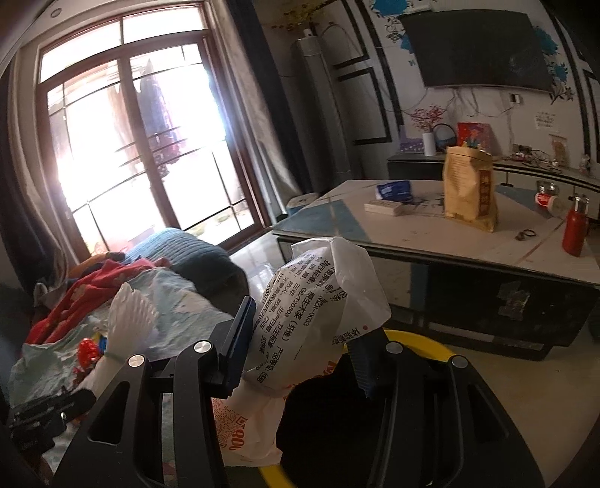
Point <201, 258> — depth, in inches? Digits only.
34.7
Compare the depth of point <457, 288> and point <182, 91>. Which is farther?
point <182, 91>
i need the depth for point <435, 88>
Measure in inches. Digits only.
53.3
